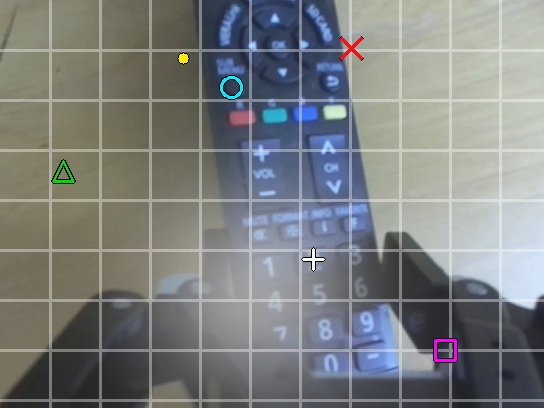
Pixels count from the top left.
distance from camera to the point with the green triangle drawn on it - 18.4 centimeters
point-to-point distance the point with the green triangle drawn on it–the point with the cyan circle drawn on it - 7.7 centimeters
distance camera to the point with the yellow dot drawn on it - 19.4 centimeters
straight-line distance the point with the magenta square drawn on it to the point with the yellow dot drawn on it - 13.8 centimeters
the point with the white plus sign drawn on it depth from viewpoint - 15.5 centimeters
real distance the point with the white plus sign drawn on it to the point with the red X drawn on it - 9.2 centimeters
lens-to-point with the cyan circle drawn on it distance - 15.4 centimeters
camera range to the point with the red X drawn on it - 20.2 centimeters
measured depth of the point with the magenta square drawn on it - 11.8 centimeters
